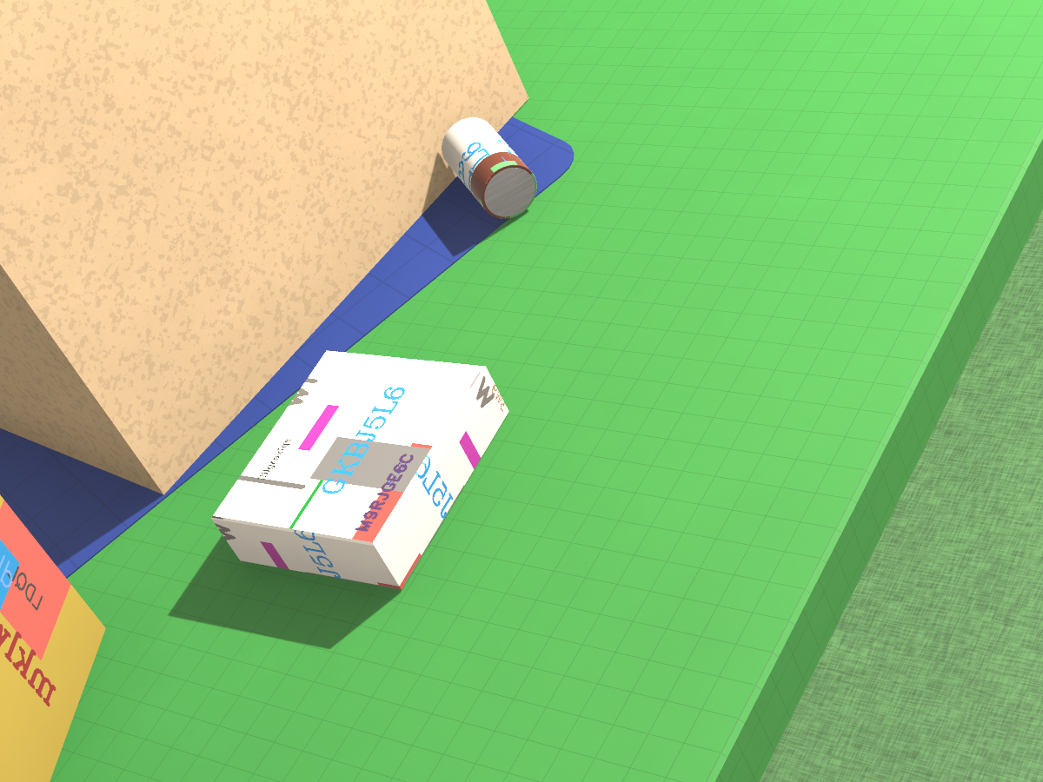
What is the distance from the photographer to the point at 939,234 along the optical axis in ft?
2.448

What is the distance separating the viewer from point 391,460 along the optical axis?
725 mm

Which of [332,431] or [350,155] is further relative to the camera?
[350,155]

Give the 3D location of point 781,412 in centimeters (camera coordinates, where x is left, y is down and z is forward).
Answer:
(-9.5, 0.8, 70.8)

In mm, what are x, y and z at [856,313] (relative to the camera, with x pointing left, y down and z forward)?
(-126, -29, 731)

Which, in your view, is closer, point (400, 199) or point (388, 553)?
point (388, 553)

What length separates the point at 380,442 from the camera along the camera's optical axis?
0.734 m

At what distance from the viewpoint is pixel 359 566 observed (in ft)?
2.340

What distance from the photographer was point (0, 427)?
0.875 metres

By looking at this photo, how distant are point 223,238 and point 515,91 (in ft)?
0.590

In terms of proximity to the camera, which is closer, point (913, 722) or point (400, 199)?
point (400, 199)

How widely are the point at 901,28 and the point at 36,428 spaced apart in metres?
0.414

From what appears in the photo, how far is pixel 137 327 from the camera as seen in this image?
0.772 meters

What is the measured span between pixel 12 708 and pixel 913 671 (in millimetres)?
957

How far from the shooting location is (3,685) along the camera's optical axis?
68.9 centimetres

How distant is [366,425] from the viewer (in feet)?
2.442

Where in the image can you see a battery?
(488, 168)

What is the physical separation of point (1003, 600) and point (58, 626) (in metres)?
0.975
